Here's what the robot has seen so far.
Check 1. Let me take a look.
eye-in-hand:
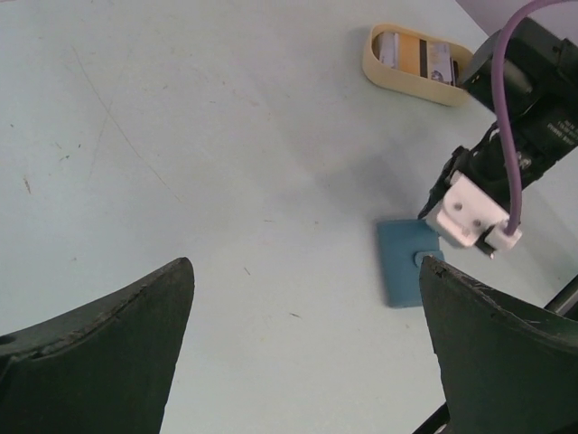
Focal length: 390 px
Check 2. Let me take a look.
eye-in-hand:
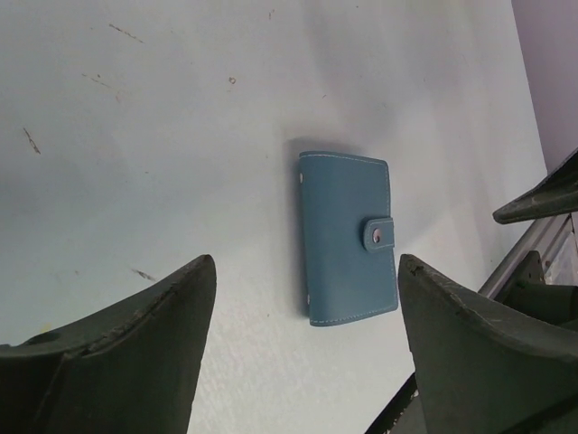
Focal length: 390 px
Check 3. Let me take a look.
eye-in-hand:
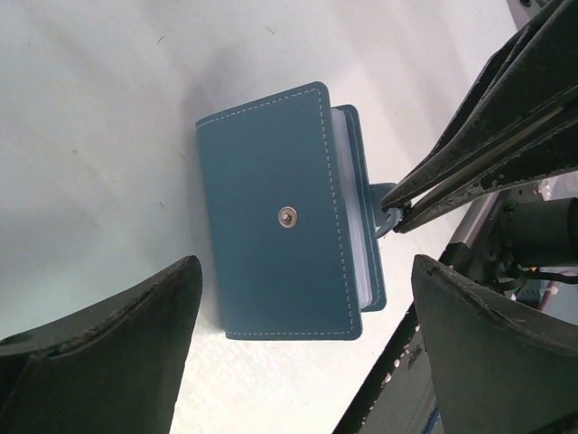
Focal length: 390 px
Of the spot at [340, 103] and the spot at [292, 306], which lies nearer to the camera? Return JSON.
{"result": "spot at [292, 306]"}
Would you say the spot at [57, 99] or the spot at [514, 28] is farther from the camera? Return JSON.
{"result": "spot at [514, 28]"}
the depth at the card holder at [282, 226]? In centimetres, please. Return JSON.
{"result_cm": 16.4}
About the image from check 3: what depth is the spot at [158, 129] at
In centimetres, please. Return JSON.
{"result_cm": 18.6}
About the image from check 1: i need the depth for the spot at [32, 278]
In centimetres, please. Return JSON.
{"result_cm": 38.9}
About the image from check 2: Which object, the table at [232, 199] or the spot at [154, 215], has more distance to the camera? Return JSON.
{"result": "table at [232, 199]"}
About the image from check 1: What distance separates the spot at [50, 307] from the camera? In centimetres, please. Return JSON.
{"result_cm": 38.2}
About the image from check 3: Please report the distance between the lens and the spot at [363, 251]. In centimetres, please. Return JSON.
{"result_cm": 17.5}
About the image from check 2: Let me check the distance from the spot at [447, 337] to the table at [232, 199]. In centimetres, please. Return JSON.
{"result_cm": 14.5}
